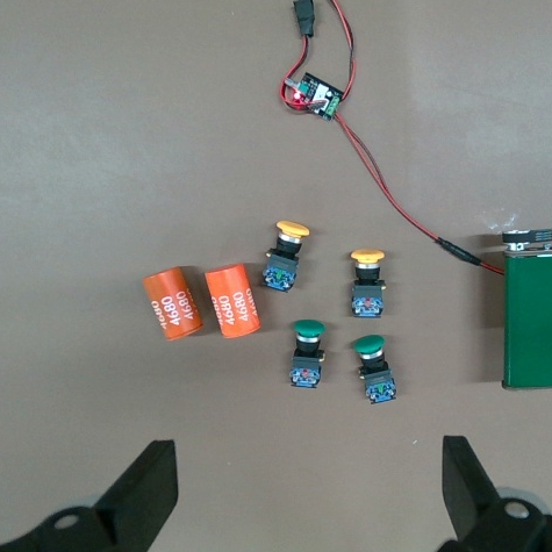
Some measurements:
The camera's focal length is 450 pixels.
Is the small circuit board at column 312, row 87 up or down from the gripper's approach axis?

up

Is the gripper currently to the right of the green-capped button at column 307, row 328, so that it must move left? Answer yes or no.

yes

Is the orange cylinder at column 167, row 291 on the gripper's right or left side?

left

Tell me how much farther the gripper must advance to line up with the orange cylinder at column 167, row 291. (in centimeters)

35.9cm

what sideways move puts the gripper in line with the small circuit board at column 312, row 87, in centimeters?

left by 2.3cm

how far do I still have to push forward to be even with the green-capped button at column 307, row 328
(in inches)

14.8in

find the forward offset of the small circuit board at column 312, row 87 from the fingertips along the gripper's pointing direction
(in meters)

0.363m

